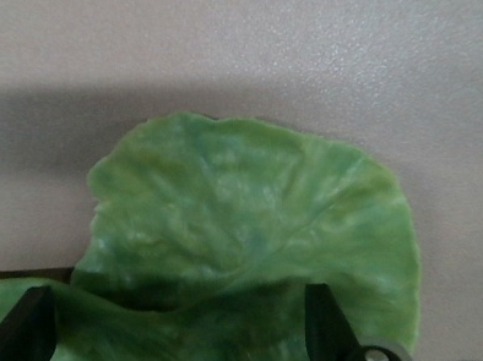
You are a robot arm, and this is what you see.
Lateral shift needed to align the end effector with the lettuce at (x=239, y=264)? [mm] 19 mm to the right
